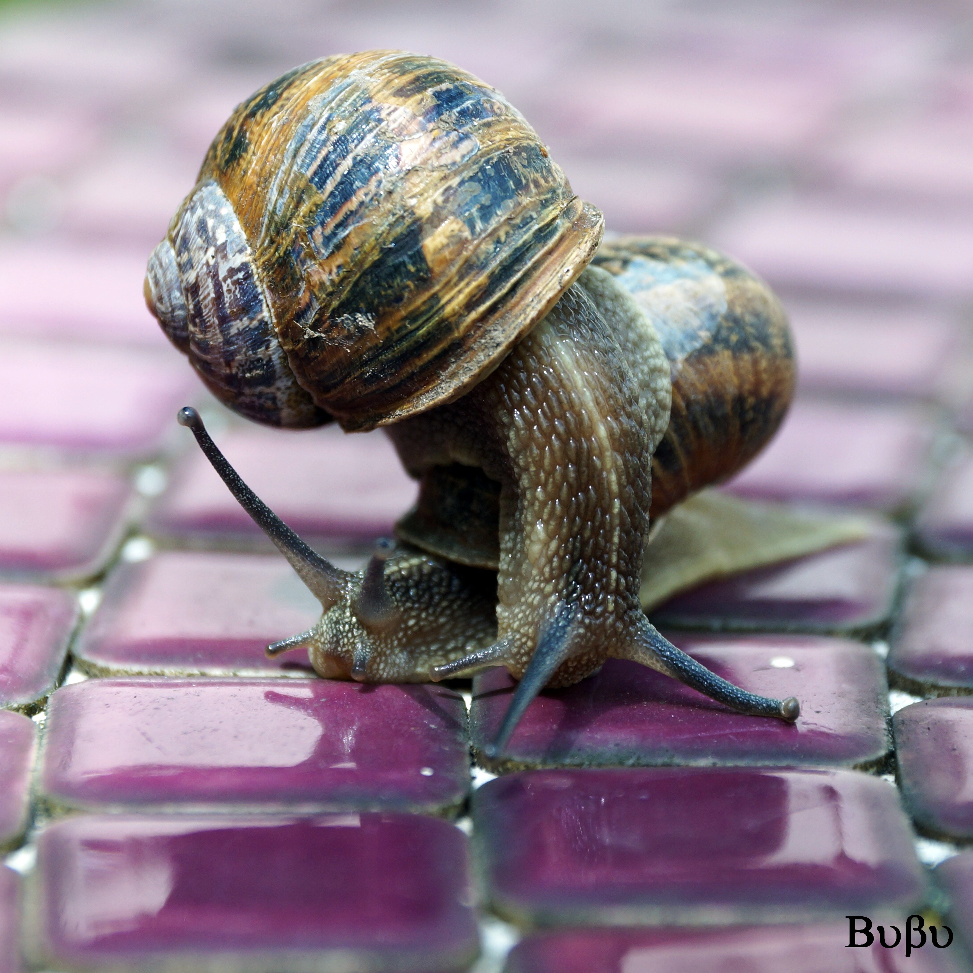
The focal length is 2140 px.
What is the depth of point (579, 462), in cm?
15.1
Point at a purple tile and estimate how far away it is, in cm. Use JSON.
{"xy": [691, 845], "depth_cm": 13.4}
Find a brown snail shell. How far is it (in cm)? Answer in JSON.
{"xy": [364, 241], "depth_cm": 14.7}
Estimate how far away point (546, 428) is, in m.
0.152
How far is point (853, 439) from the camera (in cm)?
19.1
